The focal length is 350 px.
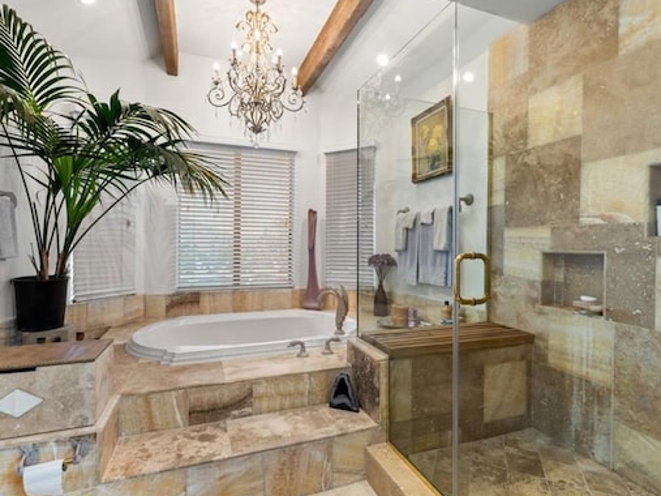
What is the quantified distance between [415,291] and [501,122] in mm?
1292

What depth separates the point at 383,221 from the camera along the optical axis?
110 inches

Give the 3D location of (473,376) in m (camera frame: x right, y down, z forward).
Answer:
(0.82, 0.73, 2.02)

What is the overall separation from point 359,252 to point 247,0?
203 cm

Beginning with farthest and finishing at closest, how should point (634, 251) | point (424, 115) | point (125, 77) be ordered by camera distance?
point (125, 77) > point (424, 115) > point (634, 251)

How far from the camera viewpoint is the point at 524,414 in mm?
2137

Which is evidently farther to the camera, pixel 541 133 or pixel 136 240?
pixel 136 240

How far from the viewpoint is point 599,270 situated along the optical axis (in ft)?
6.19

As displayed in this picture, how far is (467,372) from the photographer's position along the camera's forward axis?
198cm

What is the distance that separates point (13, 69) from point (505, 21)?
9.04 feet

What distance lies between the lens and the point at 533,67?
2.13 meters

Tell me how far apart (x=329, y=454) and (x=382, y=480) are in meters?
0.28

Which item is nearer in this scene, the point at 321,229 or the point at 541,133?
the point at 541,133

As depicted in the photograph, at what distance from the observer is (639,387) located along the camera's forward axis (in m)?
1.70

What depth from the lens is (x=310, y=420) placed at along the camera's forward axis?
6.20 ft

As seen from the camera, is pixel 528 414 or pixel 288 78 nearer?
pixel 528 414

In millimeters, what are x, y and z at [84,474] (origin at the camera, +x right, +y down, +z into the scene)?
(-971, 889, 1373)

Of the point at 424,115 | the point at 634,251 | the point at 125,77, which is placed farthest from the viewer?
the point at 125,77

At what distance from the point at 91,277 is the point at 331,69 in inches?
108

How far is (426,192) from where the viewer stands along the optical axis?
2.50 meters

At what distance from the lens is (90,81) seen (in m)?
2.78

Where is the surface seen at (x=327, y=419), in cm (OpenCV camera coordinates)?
(-2, 93, 191)

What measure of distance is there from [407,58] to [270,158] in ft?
5.18
